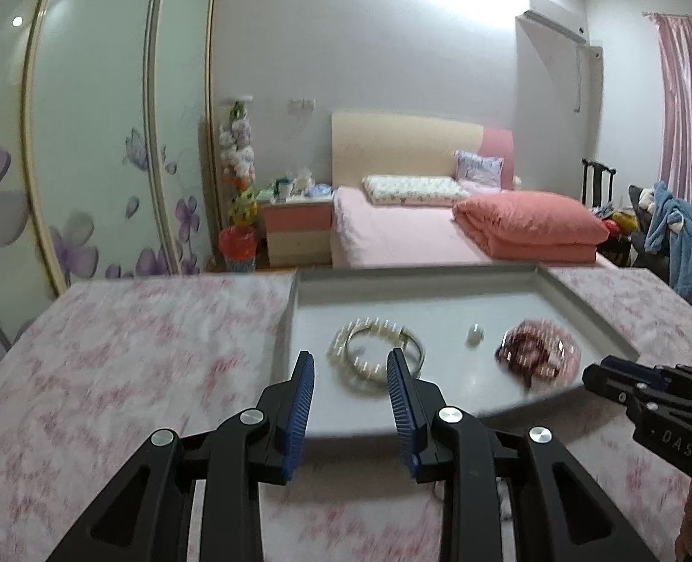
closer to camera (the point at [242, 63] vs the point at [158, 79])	The point at [158, 79].
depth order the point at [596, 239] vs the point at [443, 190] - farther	The point at [443, 190].
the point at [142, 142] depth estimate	104.4 cm.
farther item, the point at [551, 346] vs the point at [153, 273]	The point at [153, 273].
